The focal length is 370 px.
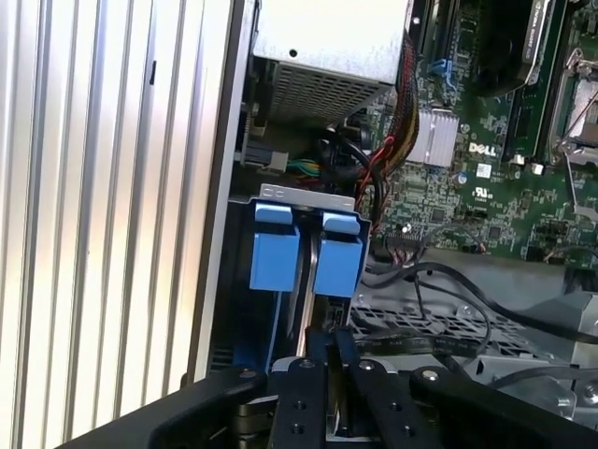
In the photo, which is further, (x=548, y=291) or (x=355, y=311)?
(x=548, y=291)

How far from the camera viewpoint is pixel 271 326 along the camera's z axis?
8.36 inches

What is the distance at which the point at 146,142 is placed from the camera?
0.298 m

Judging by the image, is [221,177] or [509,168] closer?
[221,177]

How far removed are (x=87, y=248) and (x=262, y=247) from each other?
0.203 m

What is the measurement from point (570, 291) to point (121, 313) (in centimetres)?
42.5

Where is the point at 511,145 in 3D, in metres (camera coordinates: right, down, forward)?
(0.185, -0.073, 0.318)

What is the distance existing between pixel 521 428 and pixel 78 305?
319 millimetres

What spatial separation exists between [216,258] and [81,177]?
20.5 centimetres

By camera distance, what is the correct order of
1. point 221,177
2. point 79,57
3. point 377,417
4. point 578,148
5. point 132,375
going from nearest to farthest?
1. point 377,417
2. point 221,177
3. point 79,57
4. point 132,375
5. point 578,148

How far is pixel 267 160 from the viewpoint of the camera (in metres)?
0.183

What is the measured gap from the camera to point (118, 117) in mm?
292

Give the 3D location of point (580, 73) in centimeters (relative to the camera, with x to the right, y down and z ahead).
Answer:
(25.2, -13.9, 32.7)

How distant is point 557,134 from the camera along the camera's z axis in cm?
33.1

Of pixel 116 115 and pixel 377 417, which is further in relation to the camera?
pixel 116 115

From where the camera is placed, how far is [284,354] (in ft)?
0.663

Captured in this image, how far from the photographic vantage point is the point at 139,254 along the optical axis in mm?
305

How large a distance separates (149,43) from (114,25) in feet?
0.091

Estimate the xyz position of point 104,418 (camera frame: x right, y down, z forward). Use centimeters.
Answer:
(-16.6, 16.1, 31.2)

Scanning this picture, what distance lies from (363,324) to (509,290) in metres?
0.173

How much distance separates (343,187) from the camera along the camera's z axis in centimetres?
26.0

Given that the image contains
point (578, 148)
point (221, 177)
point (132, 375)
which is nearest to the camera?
point (221, 177)

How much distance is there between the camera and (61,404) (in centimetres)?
30.5
